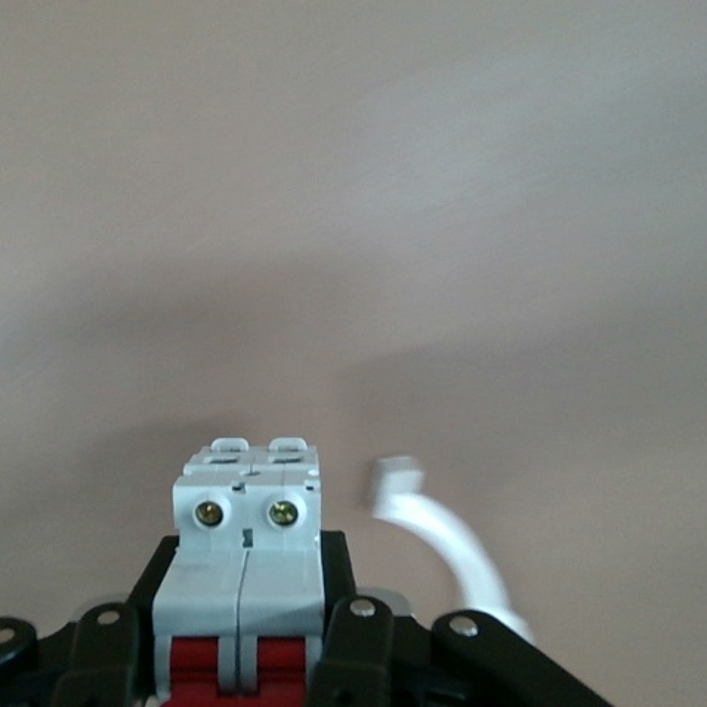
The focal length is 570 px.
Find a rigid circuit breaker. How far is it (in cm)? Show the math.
Location: (244, 584)
Endpoints: (170, 570), (322, 564)
Apparent span = sqrt((322 - 170)^2 + (570 - 564)^2) = 152 px
Actual span ≈ 3.4 cm
Distance = focal length * actual span / apparent span = 570 * 3.4 / 152 = 12.8 cm
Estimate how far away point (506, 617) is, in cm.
26.9
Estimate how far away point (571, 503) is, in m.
0.257
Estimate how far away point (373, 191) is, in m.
0.234
